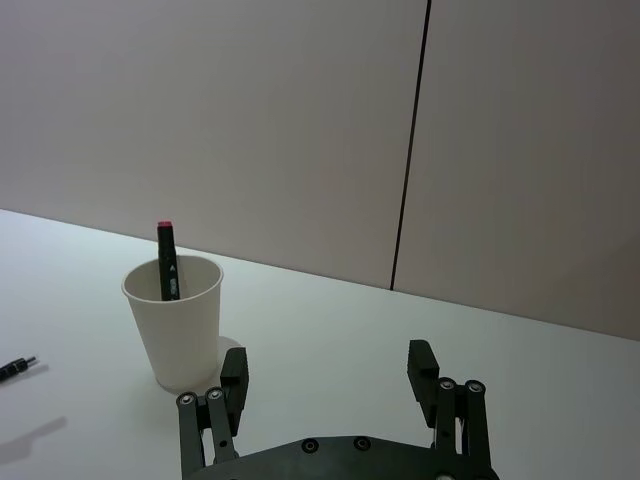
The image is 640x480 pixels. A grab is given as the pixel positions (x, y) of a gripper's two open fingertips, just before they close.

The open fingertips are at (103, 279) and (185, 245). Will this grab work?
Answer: Yes

